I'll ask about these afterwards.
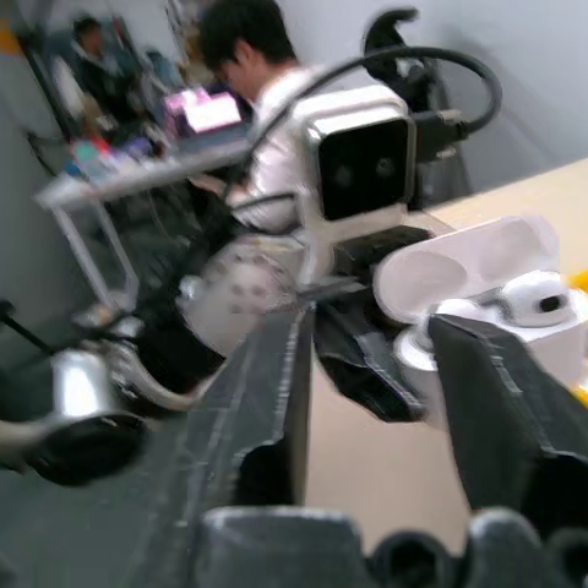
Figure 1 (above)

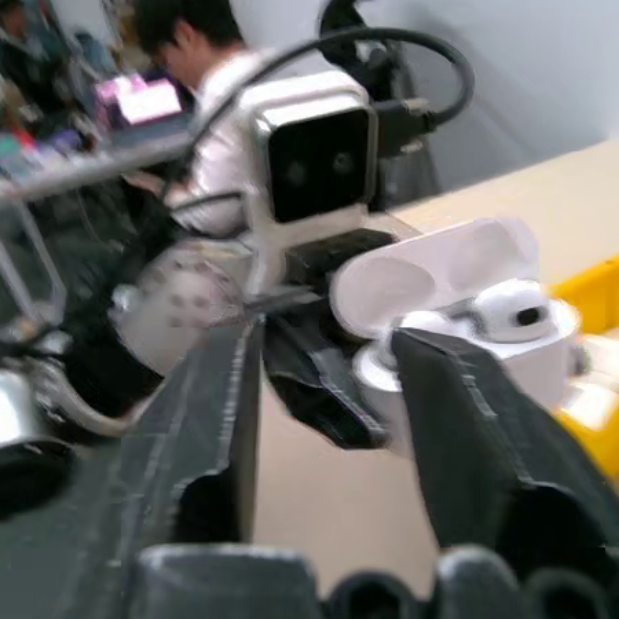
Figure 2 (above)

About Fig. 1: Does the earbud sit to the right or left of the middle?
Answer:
Right.
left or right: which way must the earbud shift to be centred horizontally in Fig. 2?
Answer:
Left.
